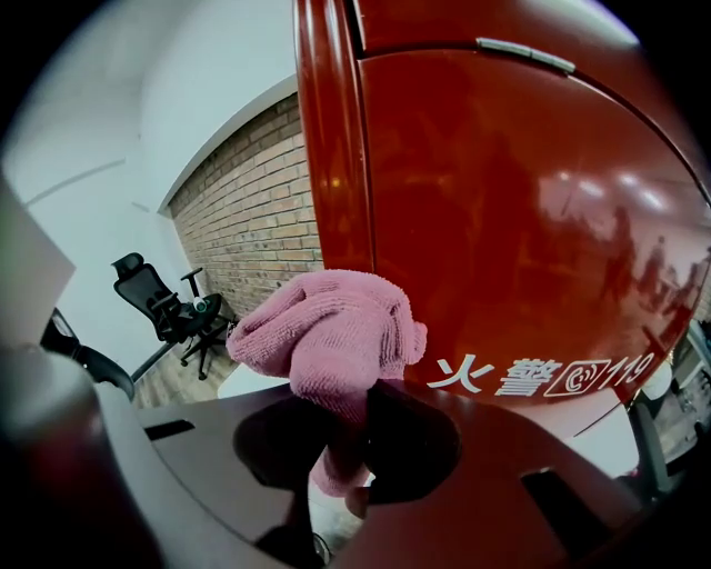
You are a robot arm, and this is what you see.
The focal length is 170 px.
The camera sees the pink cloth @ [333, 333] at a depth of 7.8 cm.
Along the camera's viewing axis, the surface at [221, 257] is 104.6 cm out.
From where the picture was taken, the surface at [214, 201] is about 79.7 cm away.
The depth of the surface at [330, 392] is 6.7 cm.
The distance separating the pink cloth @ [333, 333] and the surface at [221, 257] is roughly 138.9 cm.
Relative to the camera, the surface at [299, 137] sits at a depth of 47.3 cm.
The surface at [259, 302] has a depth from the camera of 112.2 cm.
